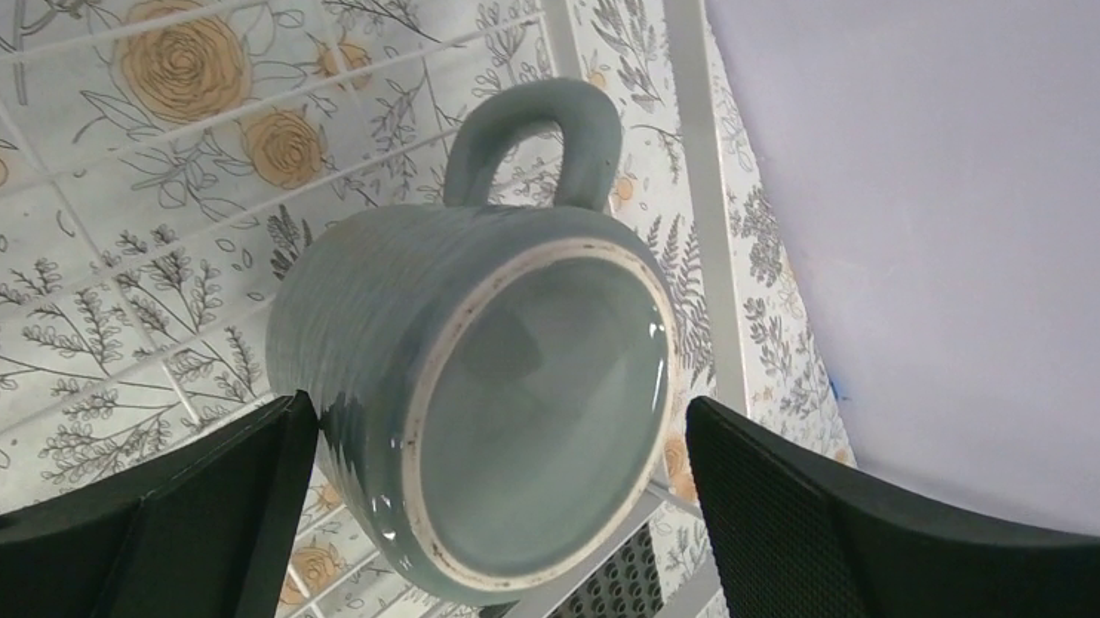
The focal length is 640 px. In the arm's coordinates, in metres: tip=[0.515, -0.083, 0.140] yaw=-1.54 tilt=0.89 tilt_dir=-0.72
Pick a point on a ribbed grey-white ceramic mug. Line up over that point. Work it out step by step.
Ribbed grey-white ceramic mug: at (469, 331)
Spot straight below the gripper: (286, 304)
Offset right in the image ≈ -0.014 m (measured in the arm's xy plane; from this camera angle, the point appears right of the landing spot)
Offset up in the image ≈ 0.022 m (measured in the arm's xy plane; from this camera angle, the point appears below the landing spot)
Image right, in the arm's axes = (cos(yaw), sin(yaw)) = (cos(-1.54), sin(-1.54)) = (0.031, -1.000)
Image up, in the arm's axes = (-sin(yaw), cos(yaw)) = (1.000, 0.031)
Move = offset right × image right + offset up × image up = -0.014 × (0.031, -1.000) + 0.022 × (1.000, 0.031) = (0.022, 0.015) m
New position = tip + move = (0.515, -0.083) + (0.022, 0.015) = (0.537, -0.068) m
Distance to move = √(0.022² + 0.015²) = 0.027 m
Lined up to begin with (within 0.02 m)? 0.027 ≥ 0.02, so no
